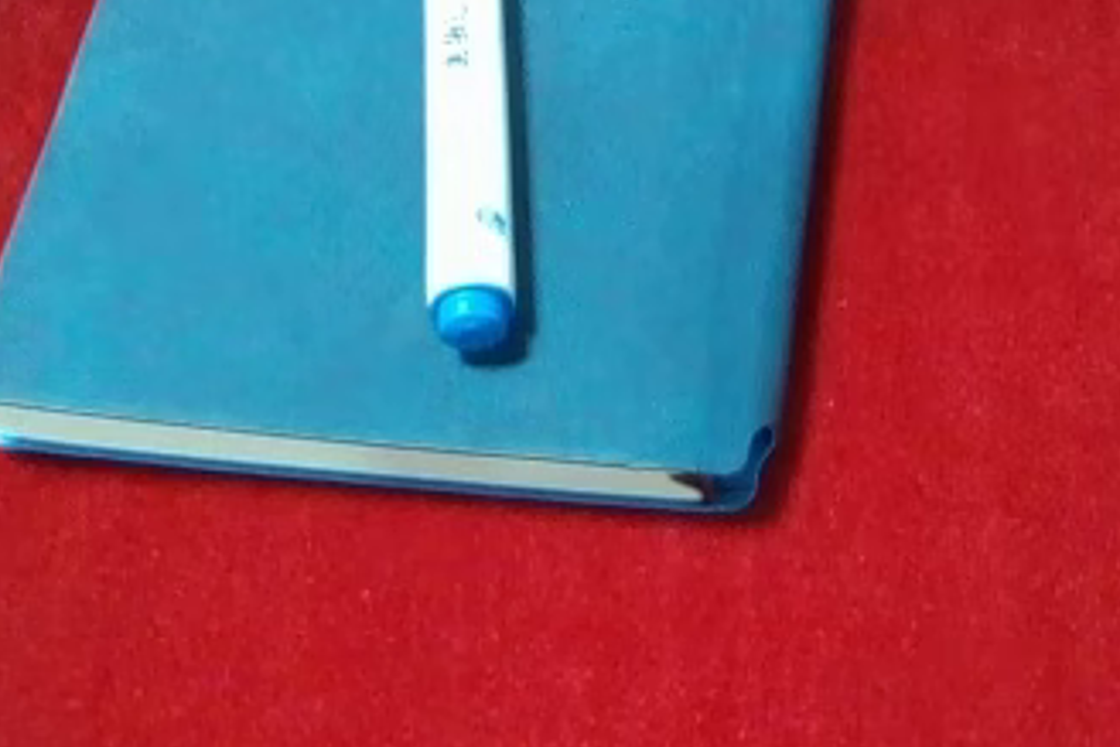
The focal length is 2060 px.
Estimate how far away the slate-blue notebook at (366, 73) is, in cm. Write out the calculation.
Physical span ≈ 15.0 cm
Endpoints: (84, 47), (815, 116)
Span in pixels = √((815 - 84)² + (116 - 47)²) = 734 px
Distance from the camera = focal length × physical span / span in pixels = 2060 × 15.0 / 734 = 42.1 cm
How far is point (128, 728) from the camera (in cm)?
36.3
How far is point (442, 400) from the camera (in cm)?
37.8
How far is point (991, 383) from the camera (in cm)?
39.6
